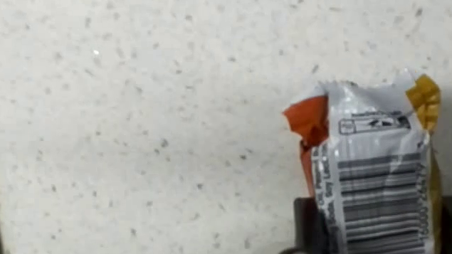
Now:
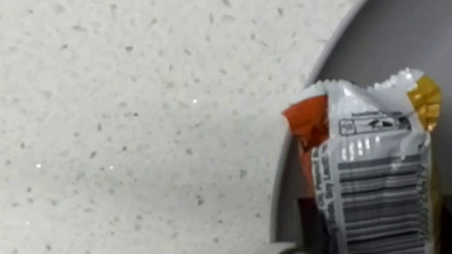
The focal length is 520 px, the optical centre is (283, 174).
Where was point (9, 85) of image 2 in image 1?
[263, 193]
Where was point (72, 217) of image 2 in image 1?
out of view
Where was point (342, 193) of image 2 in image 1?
moved
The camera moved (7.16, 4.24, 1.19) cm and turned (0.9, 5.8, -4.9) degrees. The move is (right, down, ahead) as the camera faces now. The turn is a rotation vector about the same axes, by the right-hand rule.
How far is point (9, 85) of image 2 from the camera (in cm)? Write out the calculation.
Match in image 1: (263, 193)
Lens distortion: small
Without the rotation = (263, 193) rotated by (-0.9, -5.8, 4.9) degrees = (208, 197)
Shift in x = 208 − 9 = 199 px
Pixels from centre = 208 − 283 = -75 px
Depth = (focal length × move right − pixels from centre × move ahead) / shift = (520 × 7.16 − (-75) × 1.19) / 199 = (3723.2 − (-89.25)) / 199 = 3812.45 / 199 = 19.2 cm
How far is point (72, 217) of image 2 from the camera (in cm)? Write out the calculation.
Match in image 1: out of view, so can't triangulate
Depth by eye ≈ 20.7 cm
